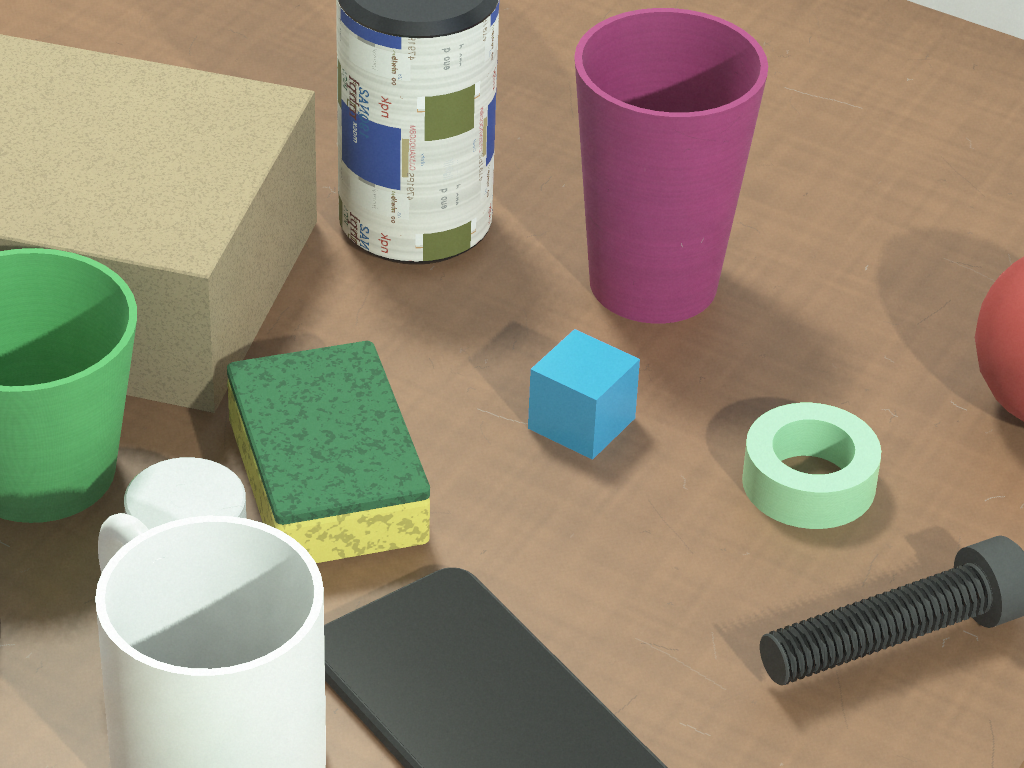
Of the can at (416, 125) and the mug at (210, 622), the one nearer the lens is the mug.
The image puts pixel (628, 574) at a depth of 106.3 centimetres.
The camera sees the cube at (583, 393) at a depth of 109.5 centimetres.
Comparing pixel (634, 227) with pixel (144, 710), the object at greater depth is pixel (634, 227).
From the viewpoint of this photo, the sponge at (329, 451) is 106.6 centimetres away.
